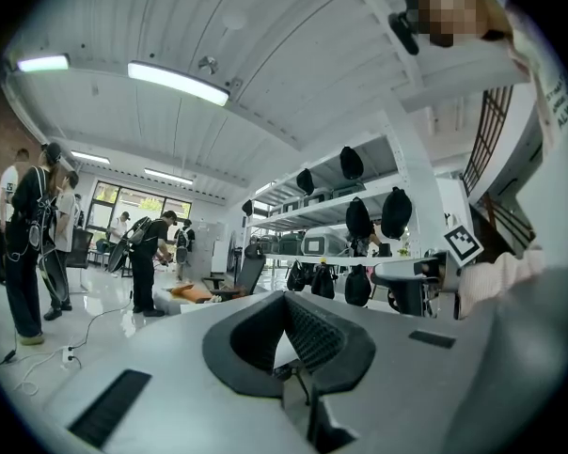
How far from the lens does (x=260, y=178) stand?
132.57 inches

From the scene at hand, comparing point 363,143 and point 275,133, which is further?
point 275,133

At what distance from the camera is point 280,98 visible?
1425mm

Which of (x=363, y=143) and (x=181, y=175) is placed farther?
(x=181, y=175)

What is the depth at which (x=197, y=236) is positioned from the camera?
392.9cm

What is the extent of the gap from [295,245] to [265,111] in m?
1.841

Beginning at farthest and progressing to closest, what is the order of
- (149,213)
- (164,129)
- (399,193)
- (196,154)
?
(149,213) → (196,154) → (164,129) → (399,193)

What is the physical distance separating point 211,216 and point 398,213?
5.133 metres

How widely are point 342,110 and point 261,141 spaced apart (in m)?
1.382

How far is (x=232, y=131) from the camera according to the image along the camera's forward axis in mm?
1983

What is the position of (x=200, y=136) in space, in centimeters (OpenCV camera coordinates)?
(-145.9, -159.4, 202.7)

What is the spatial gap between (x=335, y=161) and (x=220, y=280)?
172.5 centimetres

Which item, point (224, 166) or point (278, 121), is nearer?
point (278, 121)

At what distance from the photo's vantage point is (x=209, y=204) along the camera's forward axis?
469.6 centimetres

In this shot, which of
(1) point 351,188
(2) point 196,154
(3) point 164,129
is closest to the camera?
(1) point 351,188

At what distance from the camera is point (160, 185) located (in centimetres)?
356.6

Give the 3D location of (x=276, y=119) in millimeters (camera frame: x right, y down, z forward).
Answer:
(-95, -1563, 1774)

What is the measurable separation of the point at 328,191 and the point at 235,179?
291.1 centimetres

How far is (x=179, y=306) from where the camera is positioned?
1.513 meters

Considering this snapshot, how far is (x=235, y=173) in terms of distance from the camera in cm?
329.4

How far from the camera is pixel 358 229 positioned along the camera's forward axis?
0.790 meters

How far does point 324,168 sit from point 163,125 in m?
2.678

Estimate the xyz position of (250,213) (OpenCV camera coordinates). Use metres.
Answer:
(-0.497, -0.197, 2.077)
